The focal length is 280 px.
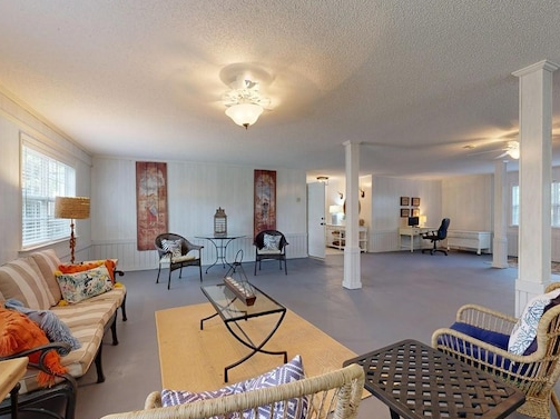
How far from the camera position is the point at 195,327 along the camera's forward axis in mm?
3034

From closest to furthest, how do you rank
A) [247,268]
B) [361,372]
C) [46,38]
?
[361,372] < [46,38] < [247,268]

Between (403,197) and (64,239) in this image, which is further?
(403,197)

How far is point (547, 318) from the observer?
54.1 inches

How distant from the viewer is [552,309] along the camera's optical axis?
138cm

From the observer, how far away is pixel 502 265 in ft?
19.3

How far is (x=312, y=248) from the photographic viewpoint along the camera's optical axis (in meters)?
7.44

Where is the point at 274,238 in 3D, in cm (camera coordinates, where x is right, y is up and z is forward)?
(-11, -62, 601)

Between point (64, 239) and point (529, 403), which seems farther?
point (64, 239)

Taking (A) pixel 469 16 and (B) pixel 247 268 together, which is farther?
(B) pixel 247 268

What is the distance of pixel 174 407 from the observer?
0.66 metres

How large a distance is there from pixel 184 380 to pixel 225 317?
1.69ft

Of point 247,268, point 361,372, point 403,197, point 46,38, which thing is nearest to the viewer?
point 361,372

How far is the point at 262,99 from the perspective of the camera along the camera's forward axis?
97.5 inches

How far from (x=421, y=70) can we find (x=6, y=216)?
3.80 metres

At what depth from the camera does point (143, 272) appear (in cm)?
565

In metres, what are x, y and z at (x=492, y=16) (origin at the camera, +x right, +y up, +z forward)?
(1.19, 1.08, 1.54)

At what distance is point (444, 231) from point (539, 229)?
21.1ft

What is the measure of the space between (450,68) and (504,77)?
1.76 feet

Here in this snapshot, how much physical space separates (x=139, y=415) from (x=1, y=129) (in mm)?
3117

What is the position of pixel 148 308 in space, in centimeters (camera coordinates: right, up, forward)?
(-167, -127, 364)

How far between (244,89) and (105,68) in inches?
40.7

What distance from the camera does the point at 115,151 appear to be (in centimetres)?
517
